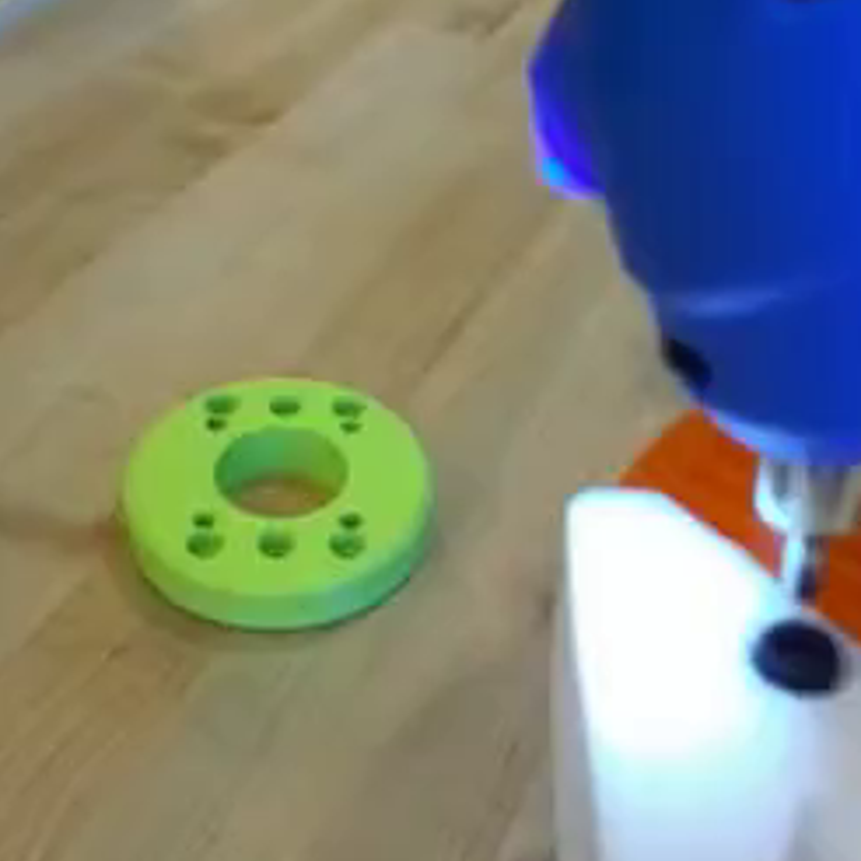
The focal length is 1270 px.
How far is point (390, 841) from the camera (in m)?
0.304
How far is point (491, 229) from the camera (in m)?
0.519
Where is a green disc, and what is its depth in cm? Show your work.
Position in the image: (278, 474)
Endpoints: (124, 504), (432, 504)
Apparent span = 432 - 124 = 308 px
True span: about 8.6 cm
Distance = focal length * true span / apparent span = 1270 * 8.6 / 308 = 35.5 cm
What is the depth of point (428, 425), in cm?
42.1
